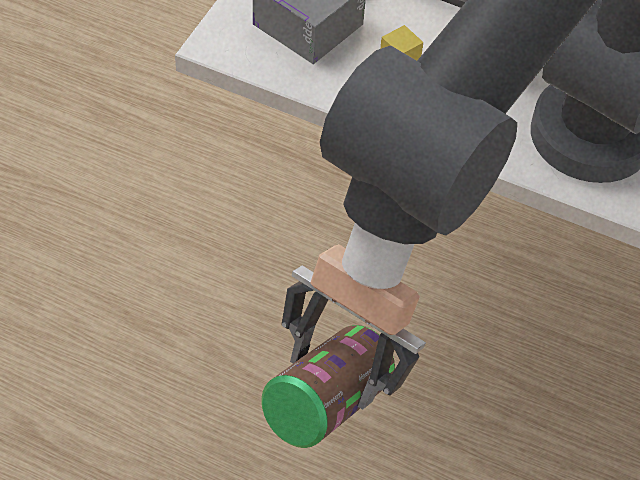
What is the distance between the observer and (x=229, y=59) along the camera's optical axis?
1.382 metres

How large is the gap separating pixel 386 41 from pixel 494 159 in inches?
19.27

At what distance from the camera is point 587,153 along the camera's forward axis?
1.276 meters

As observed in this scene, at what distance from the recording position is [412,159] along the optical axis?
0.864m

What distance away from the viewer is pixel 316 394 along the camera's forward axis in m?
0.977

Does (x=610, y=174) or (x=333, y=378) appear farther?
(x=610, y=174)

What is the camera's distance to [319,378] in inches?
39.01

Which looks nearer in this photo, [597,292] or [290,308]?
[290,308]

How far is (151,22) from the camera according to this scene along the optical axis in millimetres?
2418

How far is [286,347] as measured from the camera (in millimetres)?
1989

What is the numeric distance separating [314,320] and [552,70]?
0.400 m

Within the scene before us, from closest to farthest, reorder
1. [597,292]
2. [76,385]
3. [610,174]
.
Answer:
[610,174] < [76,385] < [597,292]

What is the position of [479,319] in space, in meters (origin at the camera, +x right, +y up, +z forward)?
(0.272, -0.136, 2.037)

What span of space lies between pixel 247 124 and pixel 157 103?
0.180m

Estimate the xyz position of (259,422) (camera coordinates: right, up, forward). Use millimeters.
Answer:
(-97, -291, 1907)

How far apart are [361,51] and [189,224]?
80.5 cm

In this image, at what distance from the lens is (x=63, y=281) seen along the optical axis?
6.714ft

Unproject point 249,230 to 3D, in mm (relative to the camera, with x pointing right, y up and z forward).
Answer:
(-126, 17, 2126)

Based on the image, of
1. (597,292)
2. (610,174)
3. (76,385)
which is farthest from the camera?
(597,292)

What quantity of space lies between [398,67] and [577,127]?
0.448 metres

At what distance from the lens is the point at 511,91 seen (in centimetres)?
90.3

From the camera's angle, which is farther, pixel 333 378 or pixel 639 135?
pixel 639 135

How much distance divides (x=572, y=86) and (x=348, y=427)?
0.846 meters
